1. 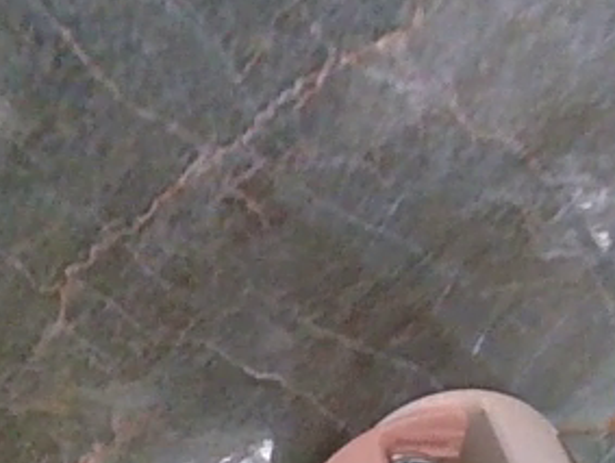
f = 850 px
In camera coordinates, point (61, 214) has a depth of 8.0 centimetres.
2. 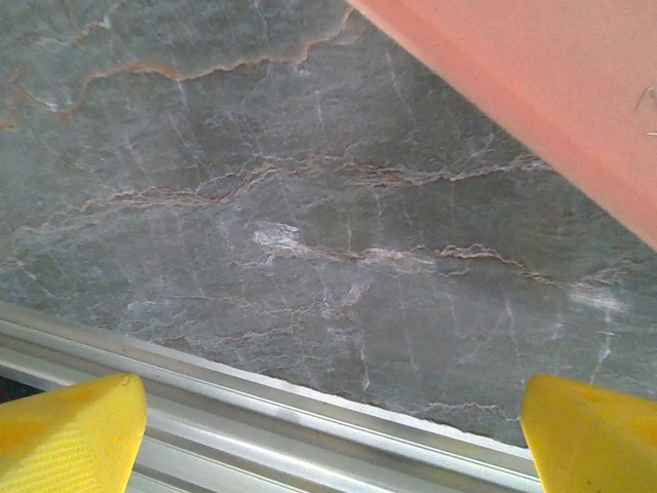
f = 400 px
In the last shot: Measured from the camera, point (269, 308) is 14.9 centimetres away.
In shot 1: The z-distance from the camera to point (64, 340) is 8.5 centimetres.
